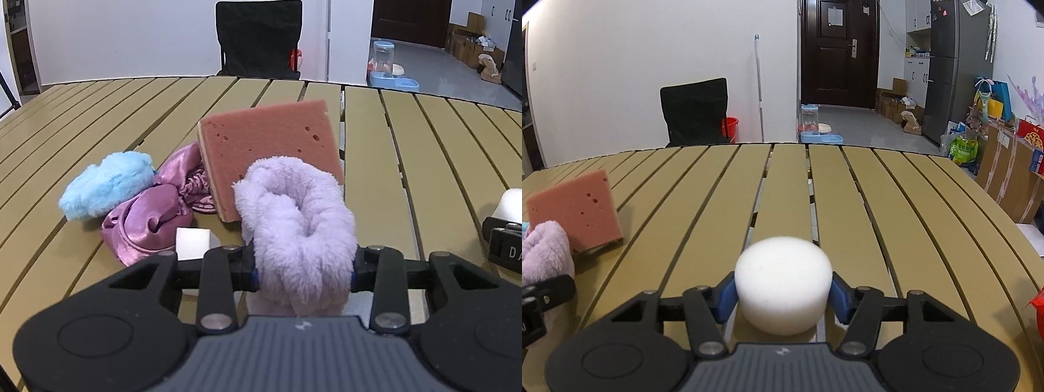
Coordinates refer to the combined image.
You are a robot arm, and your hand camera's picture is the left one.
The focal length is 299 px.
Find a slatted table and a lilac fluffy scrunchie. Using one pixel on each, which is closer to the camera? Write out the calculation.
Slatted table: pixel (446, 154), depth ≈ 31.0 cm
Lilac fluffy scrunchie: pixel (298, 215), depth ≈ 12.5 cm
Compare the depths: 12.5 < 31.0
Answer: lilac fluffy scrunchie
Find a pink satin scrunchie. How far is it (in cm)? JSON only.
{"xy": [147, 222], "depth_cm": 15.7}
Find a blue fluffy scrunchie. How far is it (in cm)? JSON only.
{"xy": [107, 185], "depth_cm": 17.3}
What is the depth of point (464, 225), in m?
0.218
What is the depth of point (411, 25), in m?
3.385
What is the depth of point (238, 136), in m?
0.194
